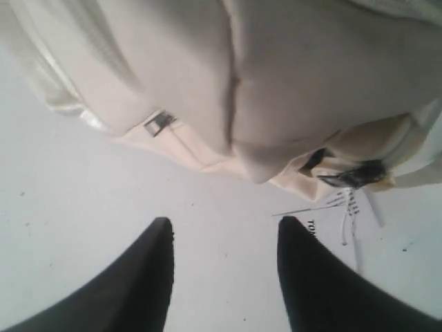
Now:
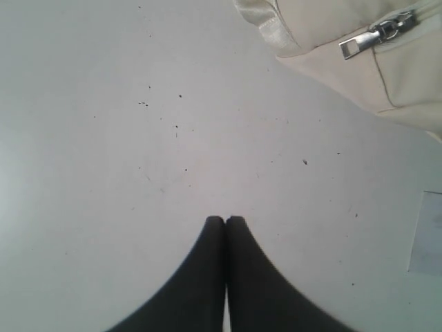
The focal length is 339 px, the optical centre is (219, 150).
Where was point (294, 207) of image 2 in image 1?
hidden
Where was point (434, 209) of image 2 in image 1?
hidden
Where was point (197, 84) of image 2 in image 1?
[38, 181]
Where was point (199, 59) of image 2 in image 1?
[34, 156]
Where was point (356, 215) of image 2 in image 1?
[226, 256]
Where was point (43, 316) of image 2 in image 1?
out of view
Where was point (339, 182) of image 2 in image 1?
[202, 231]
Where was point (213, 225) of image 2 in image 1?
on the gripper
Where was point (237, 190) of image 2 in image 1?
hidden
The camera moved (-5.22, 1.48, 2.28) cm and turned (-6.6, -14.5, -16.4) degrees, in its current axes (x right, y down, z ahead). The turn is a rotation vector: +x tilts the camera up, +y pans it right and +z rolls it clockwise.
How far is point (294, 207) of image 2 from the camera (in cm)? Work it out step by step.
In image 1: hidden, so can't triangulate
Estimated depth ≈ 29.2 cm
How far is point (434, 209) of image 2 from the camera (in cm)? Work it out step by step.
In image 1: hidden, so can't triangulate
Estimated depth ≈ 26.8 cm
